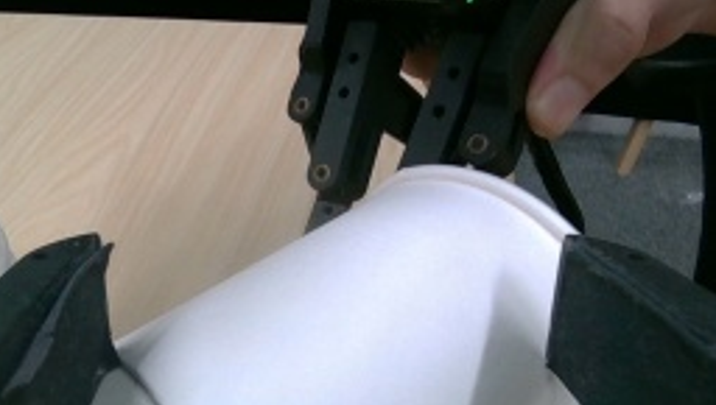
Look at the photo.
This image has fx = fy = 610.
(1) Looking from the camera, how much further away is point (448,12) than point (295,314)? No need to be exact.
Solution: about 0.05m
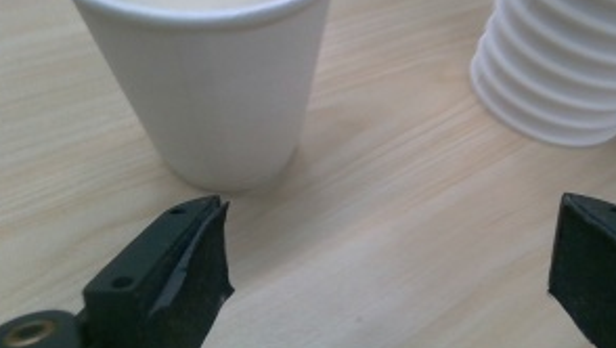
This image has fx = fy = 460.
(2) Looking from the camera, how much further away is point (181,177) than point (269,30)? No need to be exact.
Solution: about 0.07m
